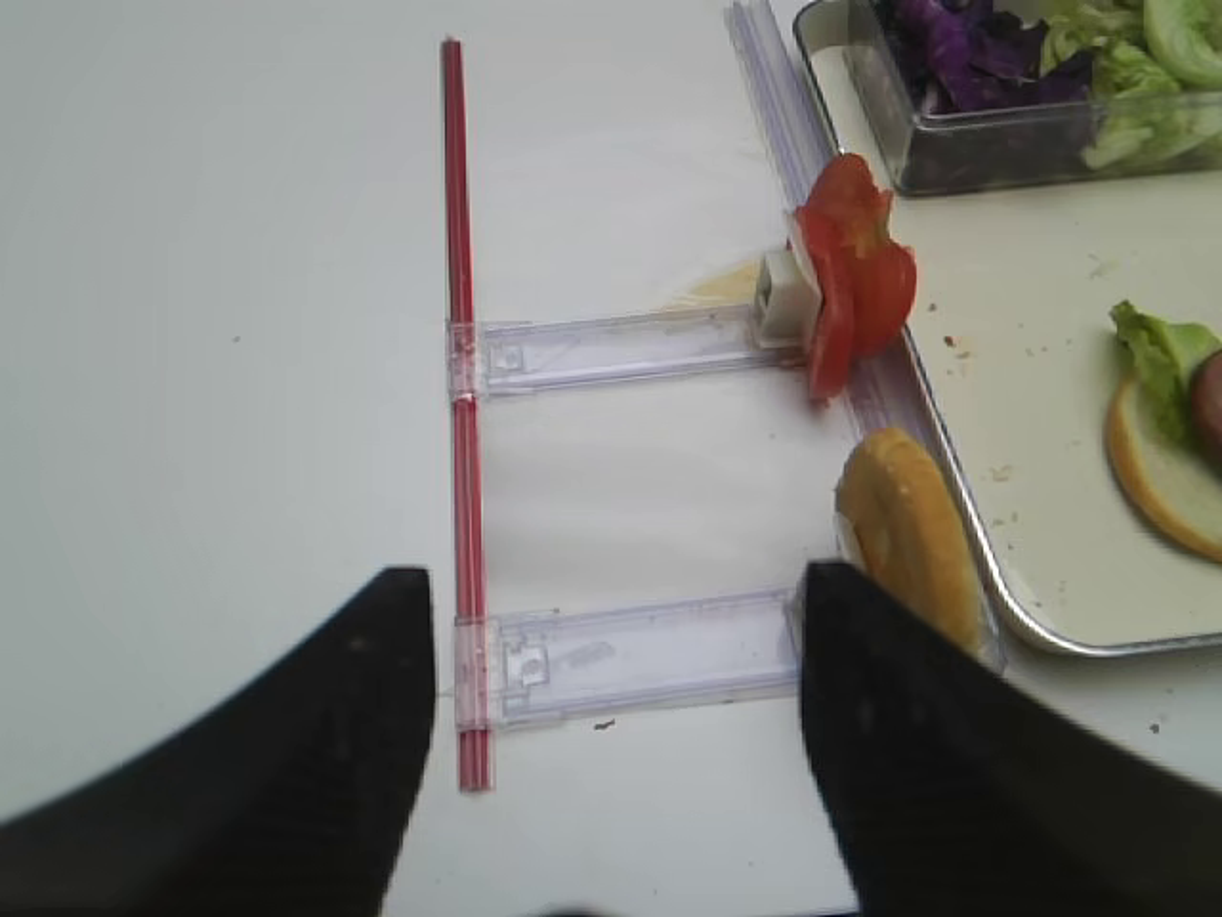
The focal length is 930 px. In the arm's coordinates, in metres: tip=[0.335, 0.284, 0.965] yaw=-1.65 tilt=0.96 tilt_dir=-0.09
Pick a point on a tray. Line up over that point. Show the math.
Tray: at (1024, 268)
Going straight down, the gripper lands at: (597, 871)
Gap right in the image ≈ 0.192 m
Gap up in the image ≈ 0.245 m
Image right, in the arm's axes = (cos(yaw), sin(yaw)) = (cos(-1.65), sin(-1.65)) = (-0.079, -0.997)
Image up, in the arm's axes = (-sin(yaw), cos(yaw)) = (0.997, -0.079)
Move = gap right × image right + gap up × image up = 0.192 × (-0.079, -0.997) + 0.245 × (0.997, -0.079) = (0.229, -0.211) m
Goal = tip + move = (0.335, 0.284) + (0.229, -0.211) = (0.564, 0.073) m
Length of the move = √(0.229² + (-0.211)²) = 0.311 m
Lined up before the move (within 0.02 m)? 0.311 ≥ 0.02, so no
